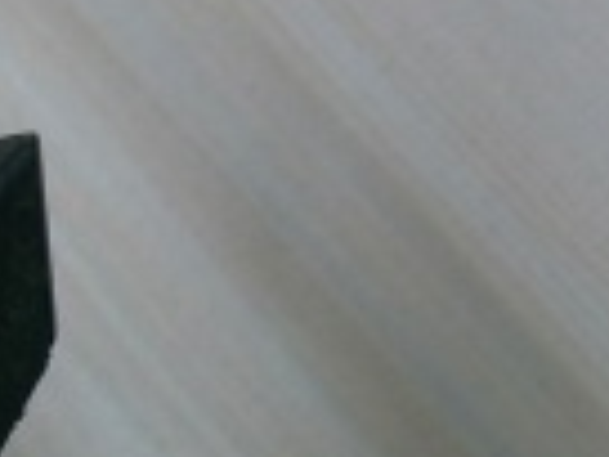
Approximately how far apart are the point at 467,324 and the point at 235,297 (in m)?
0.045

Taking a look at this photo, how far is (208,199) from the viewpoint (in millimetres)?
190

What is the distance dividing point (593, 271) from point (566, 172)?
1.9 cm

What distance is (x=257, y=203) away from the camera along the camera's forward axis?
0.189m

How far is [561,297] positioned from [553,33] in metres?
0.051

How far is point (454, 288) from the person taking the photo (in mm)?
187

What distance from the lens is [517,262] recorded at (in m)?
0.187

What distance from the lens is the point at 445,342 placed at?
0.614ft

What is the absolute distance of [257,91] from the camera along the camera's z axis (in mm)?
190

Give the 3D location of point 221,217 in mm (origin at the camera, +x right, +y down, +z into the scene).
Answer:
(-16, -2, 190)

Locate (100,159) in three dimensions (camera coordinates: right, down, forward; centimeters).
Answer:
(-3.9, -1.4, 19.1)

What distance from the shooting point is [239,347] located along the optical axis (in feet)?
0.620

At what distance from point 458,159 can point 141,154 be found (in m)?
0.062

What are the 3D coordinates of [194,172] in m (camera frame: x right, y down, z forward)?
(-0.021, -0.011, 0.190)

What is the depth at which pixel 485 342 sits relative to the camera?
187 mm

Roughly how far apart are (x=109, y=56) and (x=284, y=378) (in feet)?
0.234

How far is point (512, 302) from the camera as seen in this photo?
0.187m

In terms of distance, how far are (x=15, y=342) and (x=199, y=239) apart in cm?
9.9
